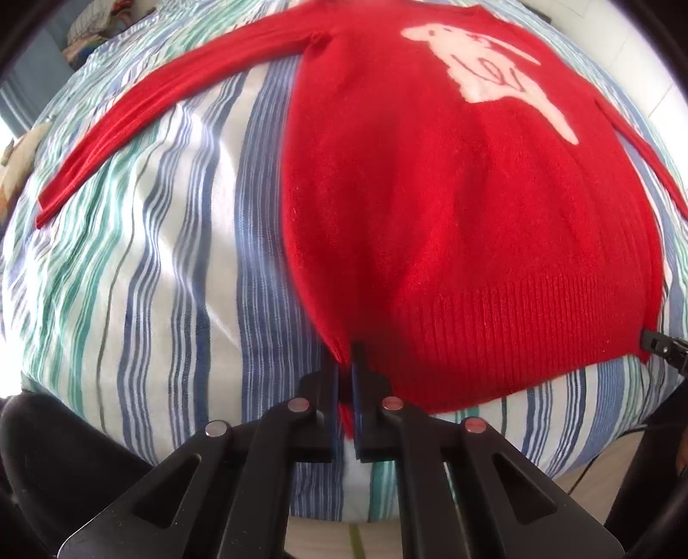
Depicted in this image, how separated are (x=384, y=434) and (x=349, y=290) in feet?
0.186

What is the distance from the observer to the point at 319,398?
7.6 centimetres

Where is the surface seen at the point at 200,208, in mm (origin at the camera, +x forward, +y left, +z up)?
(117, 71, 39)

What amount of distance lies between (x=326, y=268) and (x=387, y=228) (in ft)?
0.103

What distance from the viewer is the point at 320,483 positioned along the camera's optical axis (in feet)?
0.297

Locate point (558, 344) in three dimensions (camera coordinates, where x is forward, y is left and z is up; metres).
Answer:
(0.095, -0.106, -0.029)

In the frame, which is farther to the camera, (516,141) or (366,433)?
(516,141)

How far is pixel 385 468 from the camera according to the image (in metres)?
0.091

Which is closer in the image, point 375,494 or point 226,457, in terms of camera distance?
point 226,457

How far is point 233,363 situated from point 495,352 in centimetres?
11.1

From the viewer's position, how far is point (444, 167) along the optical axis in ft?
0.371

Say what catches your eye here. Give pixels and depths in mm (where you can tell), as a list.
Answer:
- striped bedspread (163,267): 108 mm
- red sweater (452,206): 109 mm
- dark cable (583,474)

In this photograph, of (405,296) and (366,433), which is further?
(405,296)

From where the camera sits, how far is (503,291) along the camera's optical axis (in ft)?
0.337

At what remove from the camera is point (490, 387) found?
0.312 ft

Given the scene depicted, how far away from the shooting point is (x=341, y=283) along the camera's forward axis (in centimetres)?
10.4

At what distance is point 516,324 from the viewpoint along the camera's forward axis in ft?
0.327

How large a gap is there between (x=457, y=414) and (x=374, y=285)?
2.60 inches
